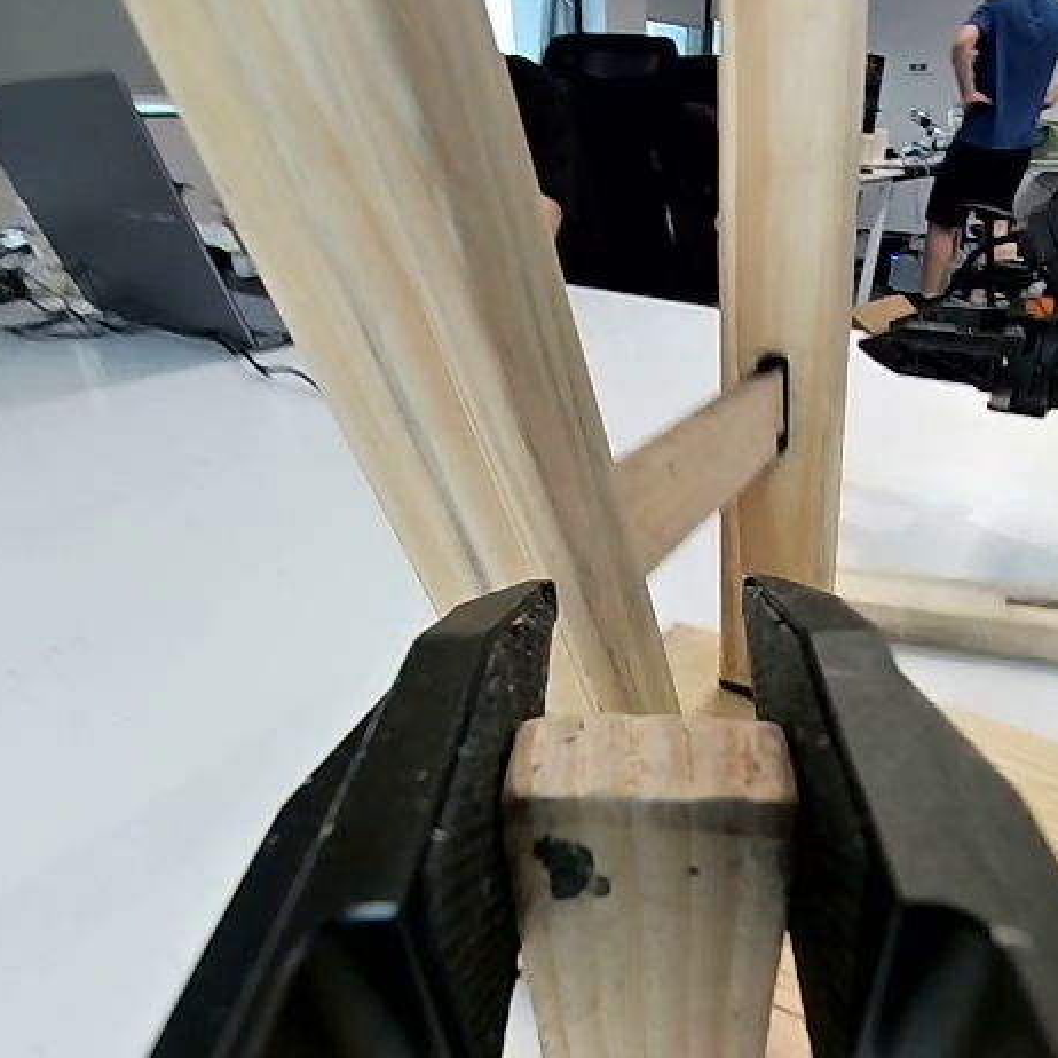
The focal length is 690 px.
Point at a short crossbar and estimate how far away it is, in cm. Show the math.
Position in the image: (649, 855)
Opposite edges: (516, 886), (786, 886)
Apparent size = 786 - 516 = 270 px
Actual size ≈ 2.9 cm
Depth = focal length · actual size / apparent size = 690 · 2.9 / 270 = 7.4 cm
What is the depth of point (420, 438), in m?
0.093
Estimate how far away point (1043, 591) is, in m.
0.314
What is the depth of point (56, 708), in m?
0.272
